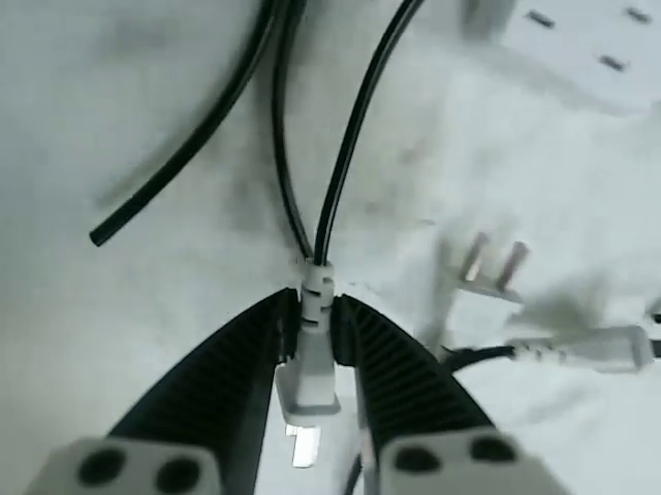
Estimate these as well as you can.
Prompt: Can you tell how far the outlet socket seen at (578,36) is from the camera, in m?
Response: 0.113 m

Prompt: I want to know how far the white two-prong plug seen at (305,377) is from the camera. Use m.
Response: 0.125 m

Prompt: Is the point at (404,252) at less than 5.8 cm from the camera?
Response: no

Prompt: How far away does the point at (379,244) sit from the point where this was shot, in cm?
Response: 14.1 cm

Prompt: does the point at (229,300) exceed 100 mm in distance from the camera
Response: yes

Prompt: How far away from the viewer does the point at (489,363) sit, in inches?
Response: 6.3 in

